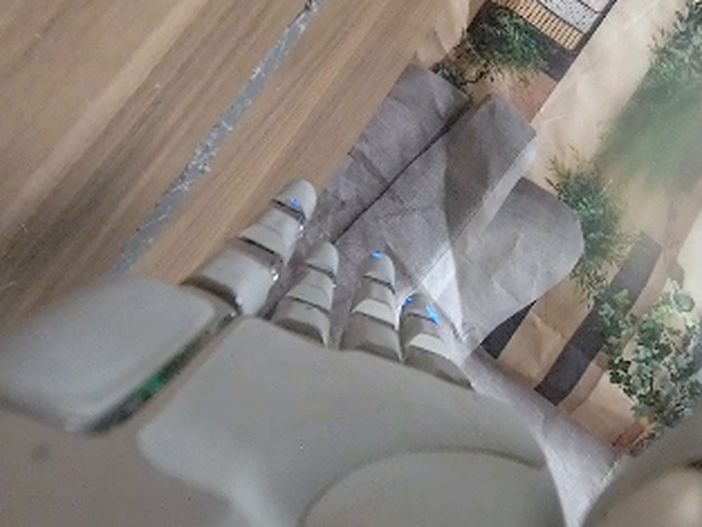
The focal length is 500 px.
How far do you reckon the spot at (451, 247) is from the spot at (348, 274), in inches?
4.6 in
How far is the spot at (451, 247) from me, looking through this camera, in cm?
53.3 cm
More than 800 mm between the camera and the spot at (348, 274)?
nope
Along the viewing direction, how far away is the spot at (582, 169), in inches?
19.5 in
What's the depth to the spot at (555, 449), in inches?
19.8 in
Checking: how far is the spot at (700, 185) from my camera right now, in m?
0.496 m
